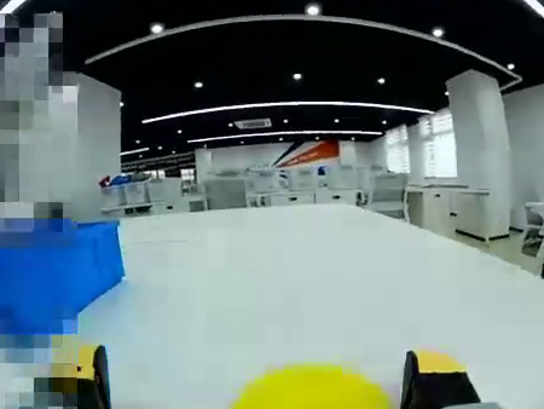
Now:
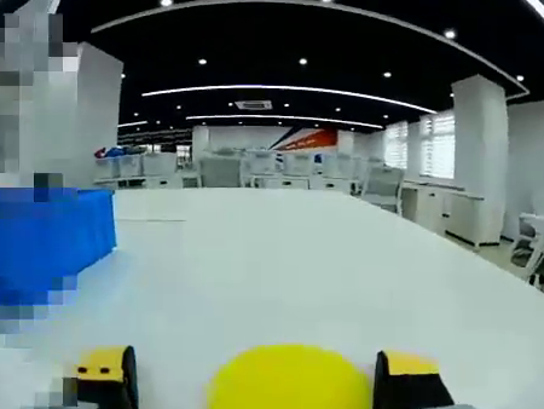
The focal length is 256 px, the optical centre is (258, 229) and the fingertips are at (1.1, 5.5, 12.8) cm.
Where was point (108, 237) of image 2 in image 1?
[116, 268]
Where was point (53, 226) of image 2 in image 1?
[60, 258]
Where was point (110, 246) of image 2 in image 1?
[119, 276]
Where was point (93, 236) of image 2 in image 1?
[100, 267]
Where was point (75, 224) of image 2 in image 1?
[81, 256]
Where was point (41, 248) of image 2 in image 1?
[51, 281]
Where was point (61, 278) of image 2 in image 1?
[72, 309]
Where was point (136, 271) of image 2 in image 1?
[145, 298]
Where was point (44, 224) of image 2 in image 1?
[51, 255]
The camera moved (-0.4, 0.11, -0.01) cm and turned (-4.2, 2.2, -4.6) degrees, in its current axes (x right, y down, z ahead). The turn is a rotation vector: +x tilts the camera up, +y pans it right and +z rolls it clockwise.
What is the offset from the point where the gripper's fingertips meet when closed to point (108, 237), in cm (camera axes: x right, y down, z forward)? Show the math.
In image 1: (116, 268)
Lens distortion: too large to triangulate
Estimated depth ≈ 25.4 cm
Right of the camera ≈ -17.1 cm
Down from the camera ≈ 0.9 cm
From the fingertips = (right, down, depth) - fingertips = (-17.1, 0.9, 25.4) - (1.1, 5.5, 12.8) = (-18.2, -4.6, 12.6) cm
Would closing now pinch that exact spot? no
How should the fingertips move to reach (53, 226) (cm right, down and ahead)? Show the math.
In image 1: (60, 258)
Lens distortion: too large to triangulate
Estimated depth ≈ 16.2 cm
Right of the camera ≈ -17.1 cm
Down from the camera ≈ -0.2 cm
From the fingertips = (right, down, depth) - fingertips = (-17.1, -0.2, 16.2) - (1.1, 5.5, 12.8) = (-18.2, -5.7, 3.4) cm
Would closing now pinch that exact spot? no
